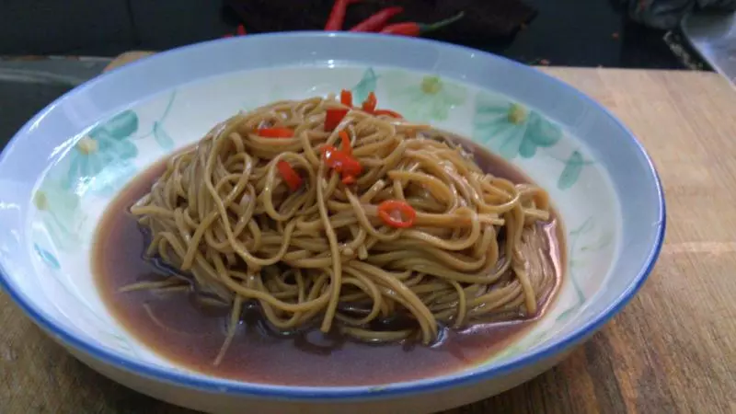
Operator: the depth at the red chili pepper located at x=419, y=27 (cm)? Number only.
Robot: 49.0
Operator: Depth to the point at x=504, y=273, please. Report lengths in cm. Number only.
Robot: 28.4
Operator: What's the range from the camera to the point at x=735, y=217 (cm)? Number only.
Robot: 30.6
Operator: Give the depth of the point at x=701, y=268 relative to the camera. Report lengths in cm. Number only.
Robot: 28.8
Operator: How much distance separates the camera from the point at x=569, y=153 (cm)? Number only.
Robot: 31.0
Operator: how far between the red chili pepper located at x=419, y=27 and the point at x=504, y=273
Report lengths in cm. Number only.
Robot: 23.2
